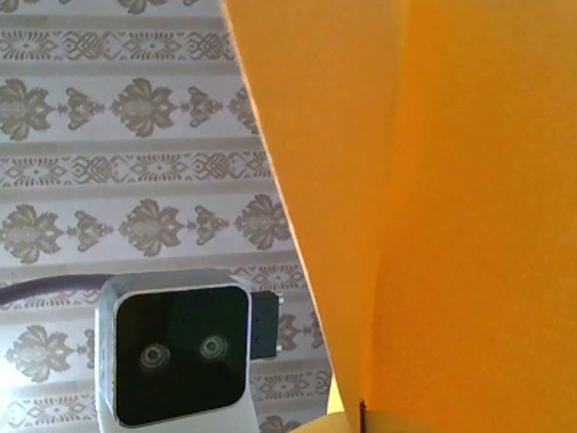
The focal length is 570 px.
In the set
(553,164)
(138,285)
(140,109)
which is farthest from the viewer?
(140,109)

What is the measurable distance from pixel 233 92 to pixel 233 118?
0.101 feet

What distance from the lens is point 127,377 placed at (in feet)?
0.572

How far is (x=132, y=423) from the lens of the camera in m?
0.177

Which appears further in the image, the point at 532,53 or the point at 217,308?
the point at 217,308

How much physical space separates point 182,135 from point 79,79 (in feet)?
0.423

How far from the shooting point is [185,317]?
179 mm

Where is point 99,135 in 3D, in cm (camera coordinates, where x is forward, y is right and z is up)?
(68.3, -21.6, 9.3)

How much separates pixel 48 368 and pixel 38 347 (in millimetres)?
27

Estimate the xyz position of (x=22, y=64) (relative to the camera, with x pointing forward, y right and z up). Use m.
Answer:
(0.671, -0.295, 0.170)

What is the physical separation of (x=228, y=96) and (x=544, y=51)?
572 millimetres

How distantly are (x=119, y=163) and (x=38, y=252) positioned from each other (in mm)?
138

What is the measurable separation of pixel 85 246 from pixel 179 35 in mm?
269

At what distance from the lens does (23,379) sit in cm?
69.3

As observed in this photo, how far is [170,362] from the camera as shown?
0.588 ft

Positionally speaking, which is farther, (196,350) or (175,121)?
(175,121)

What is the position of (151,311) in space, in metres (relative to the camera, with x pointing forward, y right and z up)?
(0.175, -0.040, -0.028)

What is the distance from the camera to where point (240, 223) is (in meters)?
0.704

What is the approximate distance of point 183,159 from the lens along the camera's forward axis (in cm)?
69.2

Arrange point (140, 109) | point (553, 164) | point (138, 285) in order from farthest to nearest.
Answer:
point (140, 109) → point (138, 285) → point (553, 164)

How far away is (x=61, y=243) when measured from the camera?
68.9 centimetres

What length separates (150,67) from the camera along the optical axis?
0.681 m

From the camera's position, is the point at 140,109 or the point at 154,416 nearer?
the point at 154,416
